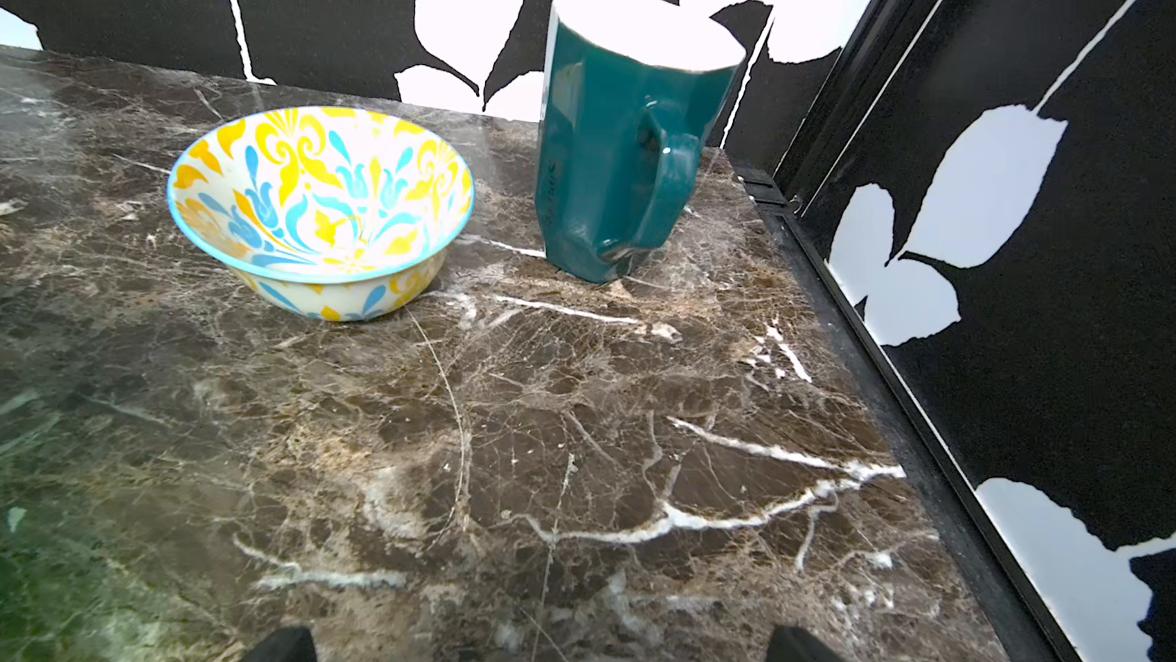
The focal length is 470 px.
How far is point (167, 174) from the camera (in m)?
0.270
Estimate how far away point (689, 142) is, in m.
0.180
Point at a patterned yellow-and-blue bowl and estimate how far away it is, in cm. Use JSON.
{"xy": [321, 210], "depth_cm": 24.4}
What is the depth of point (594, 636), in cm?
15.8
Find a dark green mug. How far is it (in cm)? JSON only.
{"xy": [617, 154], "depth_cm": 20.0}
